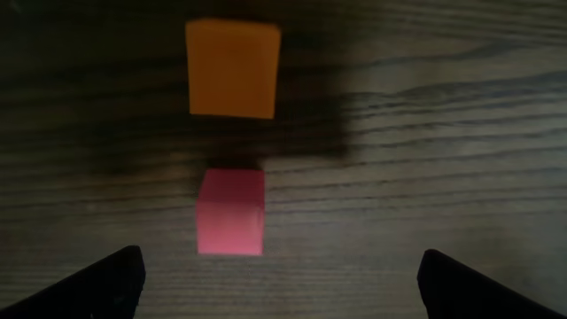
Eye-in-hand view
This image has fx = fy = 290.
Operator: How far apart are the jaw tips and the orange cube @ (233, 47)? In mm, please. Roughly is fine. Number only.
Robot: 70
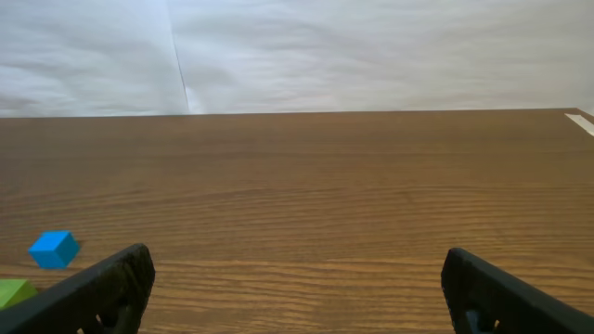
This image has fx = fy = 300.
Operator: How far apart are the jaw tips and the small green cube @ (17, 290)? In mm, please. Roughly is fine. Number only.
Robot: 293
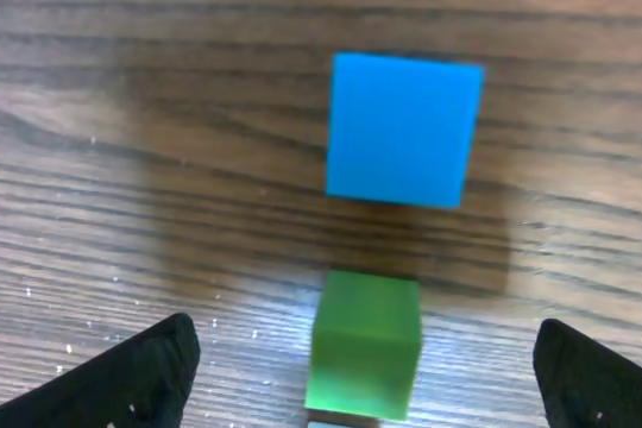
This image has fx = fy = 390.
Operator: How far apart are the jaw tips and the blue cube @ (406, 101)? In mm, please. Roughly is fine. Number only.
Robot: 60
